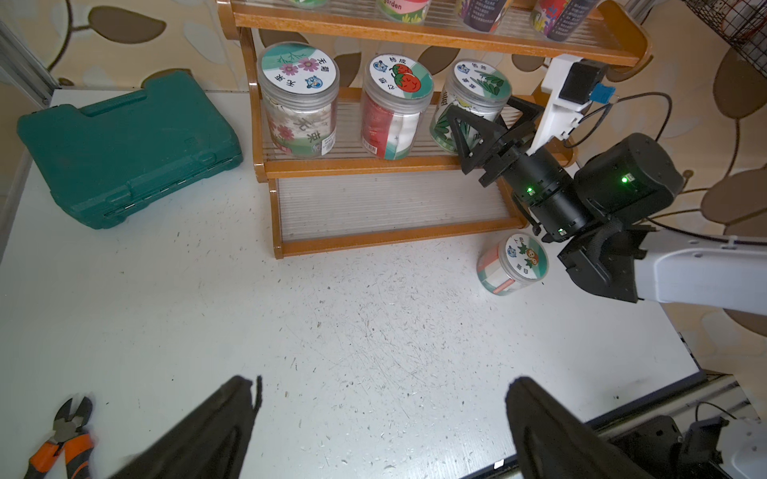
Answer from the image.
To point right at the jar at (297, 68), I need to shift 3.5 inches to the left and 4.4 inches up.
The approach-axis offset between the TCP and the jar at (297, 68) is 10.3 inches.
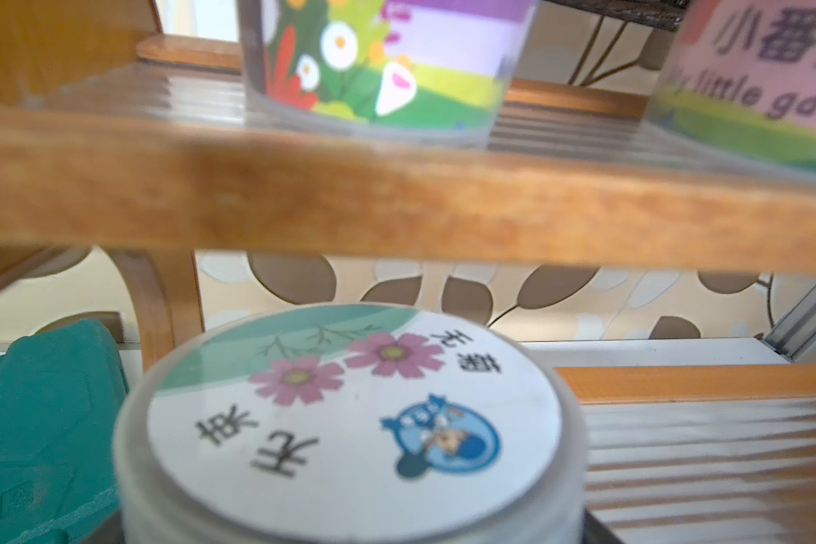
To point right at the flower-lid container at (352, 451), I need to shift 0.0 inches to the left and 1.5 inches up.
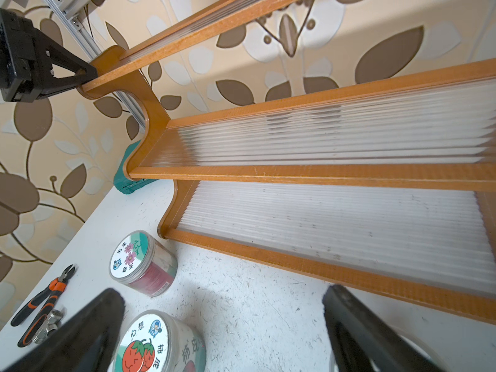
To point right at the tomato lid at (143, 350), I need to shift 3.6 inches to the left and 7.3 inches down.
